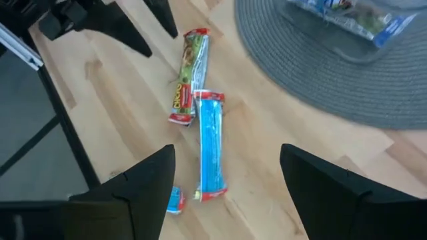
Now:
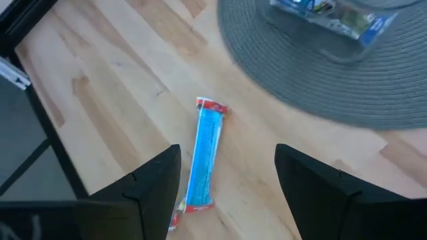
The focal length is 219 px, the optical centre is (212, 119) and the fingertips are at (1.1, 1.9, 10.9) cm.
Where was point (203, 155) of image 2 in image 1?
[210, 142]
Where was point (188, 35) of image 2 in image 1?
[204, 26]
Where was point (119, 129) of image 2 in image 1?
[129, 113]
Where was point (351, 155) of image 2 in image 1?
[358, 152]
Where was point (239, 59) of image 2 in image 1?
[253, 53]
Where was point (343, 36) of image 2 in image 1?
[358, 36]
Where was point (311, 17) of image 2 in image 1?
[329, 15]
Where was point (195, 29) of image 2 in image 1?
[210, 21]
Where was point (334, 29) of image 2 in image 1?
[350, 28]
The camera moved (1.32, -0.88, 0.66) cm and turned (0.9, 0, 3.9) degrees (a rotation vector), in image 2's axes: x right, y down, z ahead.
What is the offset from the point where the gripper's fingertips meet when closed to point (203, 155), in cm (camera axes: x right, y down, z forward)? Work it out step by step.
Match in image 1: (210, 142)
Lens distortion: small
Corrected for the turn = (210, 142) rotated by (-0.9, 0, -3.9) degrees = (212, 146)
Shift in x = 212 − 203 = 9 px, too small to triangulate
Depth ≈ 24.3 cm
Right of the camera = (x − centre x) × depth / focal length = (203 − 212) × 24.3 / 219 = -1.0 cm
Down from the camera = (y − centre y) × depth / focal length = (155 − 119) × 24.3 / 219 = 4.0 cm
Offset = (right, down, depth) − fingertips = (-1.0, 4.0, 24.3) − (1.1, 1.9, 10.9) = (-2.1, 2.1, 13.4) cm
Between the fingers? no
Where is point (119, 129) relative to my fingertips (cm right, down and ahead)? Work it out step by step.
Match in image 1: (129, 113)
Lens distortion: small, but the shift is too small to rely on once the turn is undone
Depth ≈ 31.8 cm
Right of the camera ≈ -13.7 cm
Down from the camera ≈ 1.5 cm
Offset = (right, down, depth) − fingertips = (-13.7, 1.5, 31.8) − (1.1, 1.9, 10.9) = (-14.8, -0.4, 20.9) cm
Between the fingers? no
